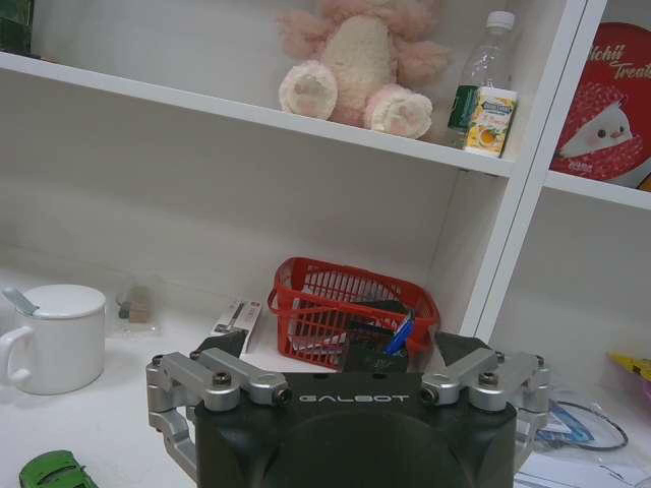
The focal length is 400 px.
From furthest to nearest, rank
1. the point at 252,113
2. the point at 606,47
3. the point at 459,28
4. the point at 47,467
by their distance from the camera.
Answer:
the point at 459,28 → the point at 606,47 → the point at 252,113 → the point at 47,467

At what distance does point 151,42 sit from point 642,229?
2.933 feet

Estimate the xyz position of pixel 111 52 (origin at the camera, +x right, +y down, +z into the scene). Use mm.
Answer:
(-363, -339, 684)

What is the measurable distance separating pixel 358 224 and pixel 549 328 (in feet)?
1.323

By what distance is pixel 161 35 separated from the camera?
669 millimetres

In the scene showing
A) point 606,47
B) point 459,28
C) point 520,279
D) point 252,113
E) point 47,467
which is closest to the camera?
point 47,467

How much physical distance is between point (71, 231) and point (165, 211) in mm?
201

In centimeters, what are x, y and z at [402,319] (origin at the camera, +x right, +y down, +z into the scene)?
(11.4, 10.1, 55.5)

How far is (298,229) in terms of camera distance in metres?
0.726

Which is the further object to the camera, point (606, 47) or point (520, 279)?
point (520, 279)

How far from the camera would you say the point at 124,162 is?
2.388 ft

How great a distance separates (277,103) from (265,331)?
1.275 feet

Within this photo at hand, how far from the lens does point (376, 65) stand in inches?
21.01

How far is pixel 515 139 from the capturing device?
1.495ft

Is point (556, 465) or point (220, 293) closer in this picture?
point (556, 465)

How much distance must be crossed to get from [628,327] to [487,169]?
510mm

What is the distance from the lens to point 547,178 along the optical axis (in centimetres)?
44.1

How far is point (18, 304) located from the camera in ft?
1.303

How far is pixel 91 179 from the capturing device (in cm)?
74.3

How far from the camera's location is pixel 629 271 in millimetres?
687

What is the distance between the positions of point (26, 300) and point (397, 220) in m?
0.540

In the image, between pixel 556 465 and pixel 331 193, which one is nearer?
pixel 556 465

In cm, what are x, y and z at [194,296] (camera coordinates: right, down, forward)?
(-23.5, 9.2, 74.4)
